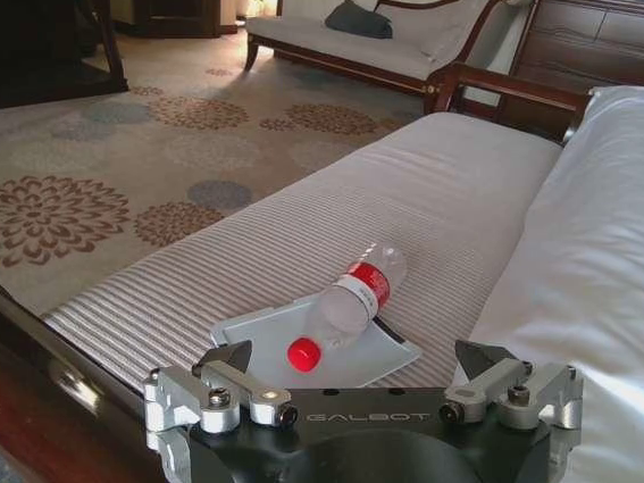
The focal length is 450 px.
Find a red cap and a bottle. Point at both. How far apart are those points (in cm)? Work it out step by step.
Red cap: at (303, 351), depth ≈ 44.8 cm
Bottle: at (344, 309), depth ≈ 48.8 cm
Difference in the image plane ≈ 5.6 cm
Depth difference = 48.8 − 44.8 = 4.0 cm
Straight-line distance = √(difference in the image plane² + depth difference²) = √(5.6² + 4.0²) = 6.9 cm
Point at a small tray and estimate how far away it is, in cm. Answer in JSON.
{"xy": [379, 351], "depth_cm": 50.3}
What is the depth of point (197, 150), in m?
2.019
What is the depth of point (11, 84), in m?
2.167
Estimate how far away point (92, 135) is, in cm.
198.3
